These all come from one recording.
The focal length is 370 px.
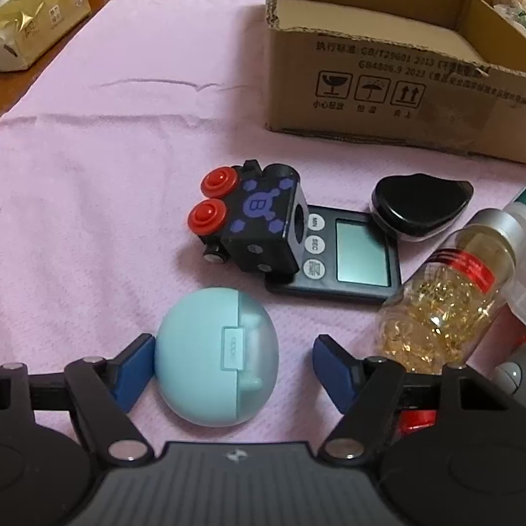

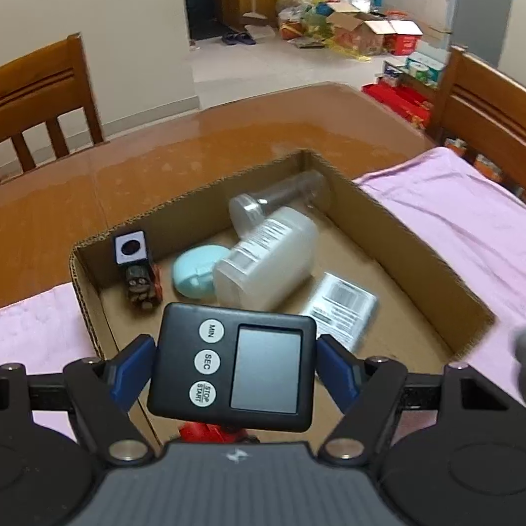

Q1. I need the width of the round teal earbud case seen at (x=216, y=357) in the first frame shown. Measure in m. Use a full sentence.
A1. In reality, the round teal earbud case seen at (x=216, y=357) in the first frame shown is 0.048 metres wide.

